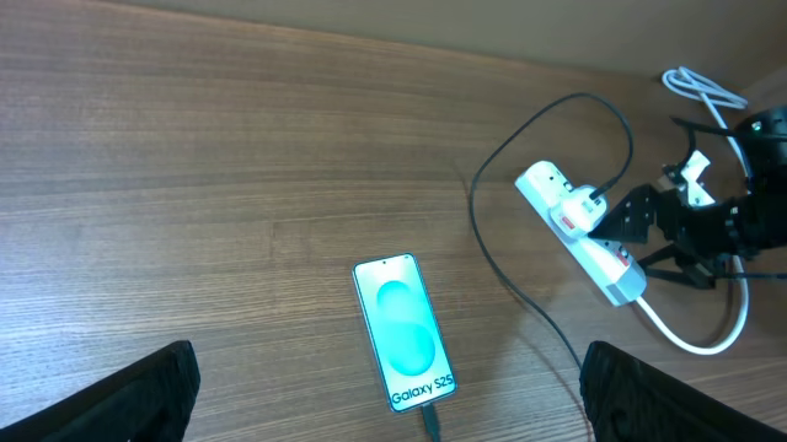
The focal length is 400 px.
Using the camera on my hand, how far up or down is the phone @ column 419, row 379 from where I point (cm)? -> 23.1 cm down
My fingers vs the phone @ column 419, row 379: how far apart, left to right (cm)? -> 2.5 cm to the right
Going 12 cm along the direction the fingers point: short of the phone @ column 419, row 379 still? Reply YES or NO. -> YES
